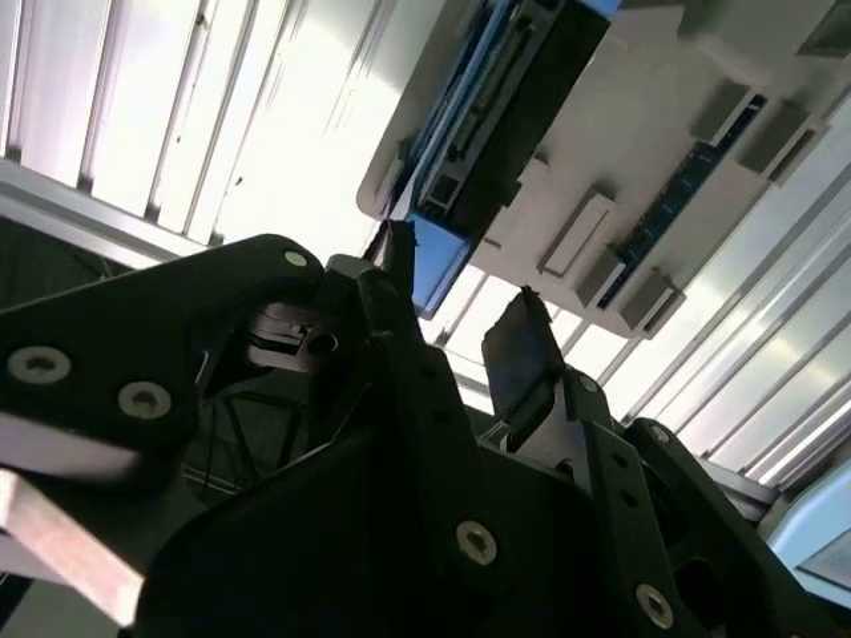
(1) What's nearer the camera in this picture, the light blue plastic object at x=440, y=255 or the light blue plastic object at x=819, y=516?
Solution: the light blue plastic object at x=440, y=255
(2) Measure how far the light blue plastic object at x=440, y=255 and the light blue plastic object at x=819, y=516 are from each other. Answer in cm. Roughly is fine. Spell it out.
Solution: forty-three centimetres
